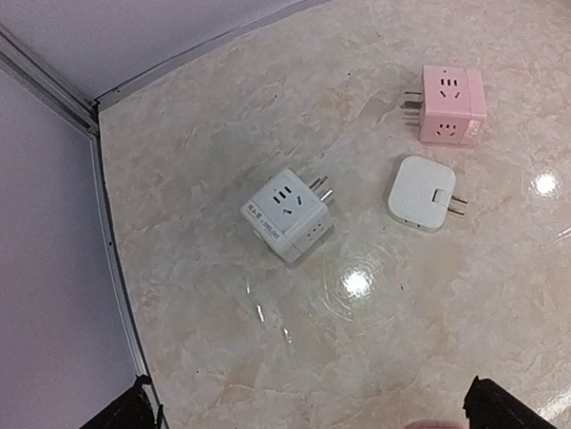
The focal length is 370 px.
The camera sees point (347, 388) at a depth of 30.9 centimeters.
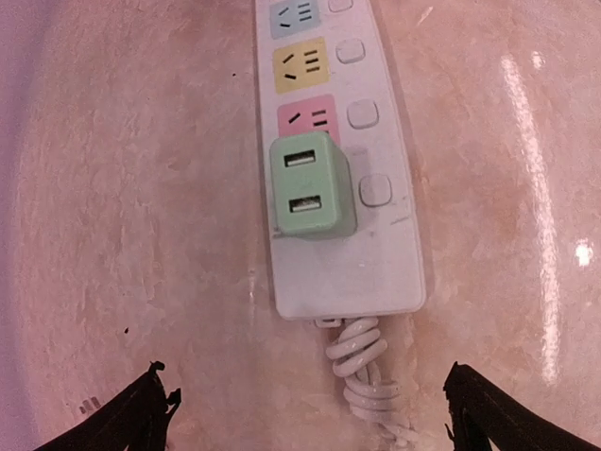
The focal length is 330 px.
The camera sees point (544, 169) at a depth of 15.6 centimeters.
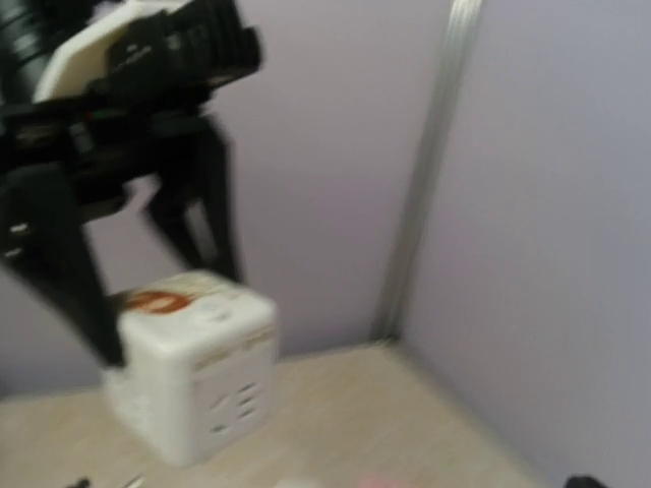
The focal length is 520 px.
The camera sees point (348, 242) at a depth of 86.0 centimeters.
